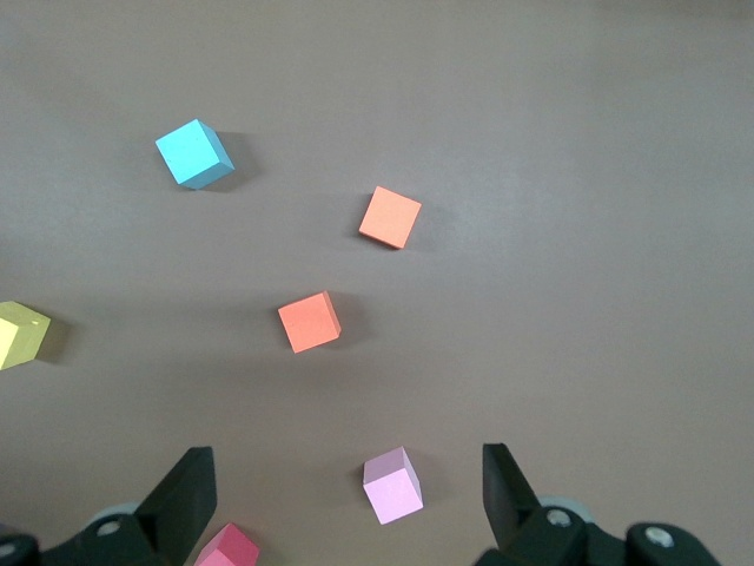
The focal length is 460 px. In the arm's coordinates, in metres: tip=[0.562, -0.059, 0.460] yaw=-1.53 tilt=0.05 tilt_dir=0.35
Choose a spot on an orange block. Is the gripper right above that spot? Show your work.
Orange block: at (391, 215)
Spot straight below the gripper: (373, 305)
Offset right in the image ≈ 0.024 m
Offset up in the image ≈ 0.118 m
Image right, in the arm's axes = (cos(yaw), sin(yaw)) = (cos(-1.53), sin(-1.53)) = (0.041, -0.999)
Image up, in the arm's axes = (-sin(yaw), cos(yaw)) = (0.999, 0.041)
Move = offset right × image right + offset up × image up = 0.024 × (0.041, -0.999) + 0.118 × (0.999, 0.041) = (0.119, -0.019) m
New position = tip + move = (0.562, -0.059) + (0.119, -0.019) = (0.681, -0.078) m
Length of the move = √(0.119² + (-0.019)²) = 0.121 m
Lined up (within 0.02 m)? 0.121 ≥ 0.02, so no
